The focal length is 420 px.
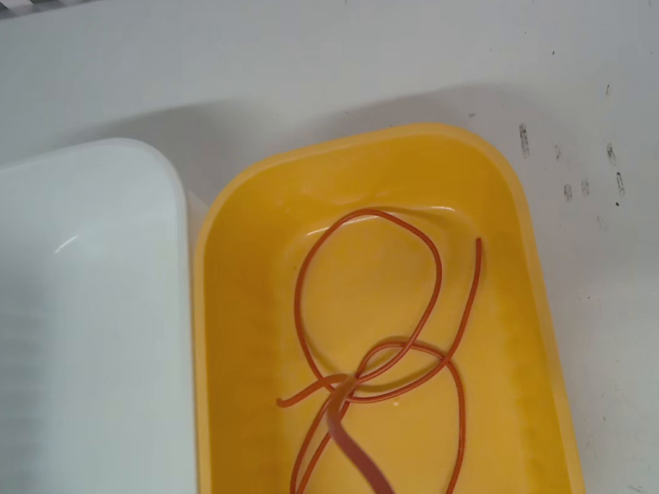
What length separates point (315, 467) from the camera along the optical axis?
0.236m

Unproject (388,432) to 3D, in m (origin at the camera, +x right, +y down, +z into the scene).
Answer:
(0.035, 0.099, 0.225)

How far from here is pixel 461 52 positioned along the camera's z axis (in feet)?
0.952

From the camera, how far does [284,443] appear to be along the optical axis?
242mm

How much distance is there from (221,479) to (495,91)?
0.269 m

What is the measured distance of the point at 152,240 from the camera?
31.6 cm

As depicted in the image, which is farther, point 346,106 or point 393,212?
point 346,106

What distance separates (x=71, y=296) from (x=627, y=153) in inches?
15.01

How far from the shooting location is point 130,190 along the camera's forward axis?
307 millimetres

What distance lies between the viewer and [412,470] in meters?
0.215

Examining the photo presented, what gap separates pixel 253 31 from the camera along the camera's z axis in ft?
1.176

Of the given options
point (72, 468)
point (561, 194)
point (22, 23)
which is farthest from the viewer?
point (22, 23)

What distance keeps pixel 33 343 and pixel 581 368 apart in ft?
1.149

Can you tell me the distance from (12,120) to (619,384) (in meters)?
0.506

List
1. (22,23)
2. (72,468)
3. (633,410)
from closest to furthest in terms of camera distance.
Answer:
(633,410) < (72,468) < (22,23)

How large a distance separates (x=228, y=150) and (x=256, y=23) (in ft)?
0.342

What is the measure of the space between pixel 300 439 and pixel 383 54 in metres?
0.256

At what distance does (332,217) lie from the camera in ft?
0.889

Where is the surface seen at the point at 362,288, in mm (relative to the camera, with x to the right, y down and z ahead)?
(23, 25, 260)

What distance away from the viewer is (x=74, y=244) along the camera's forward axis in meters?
0.337

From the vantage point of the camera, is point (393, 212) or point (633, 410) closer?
point (633, 410)

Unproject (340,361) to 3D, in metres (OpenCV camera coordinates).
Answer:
(0.009, 0.066, 0.250)
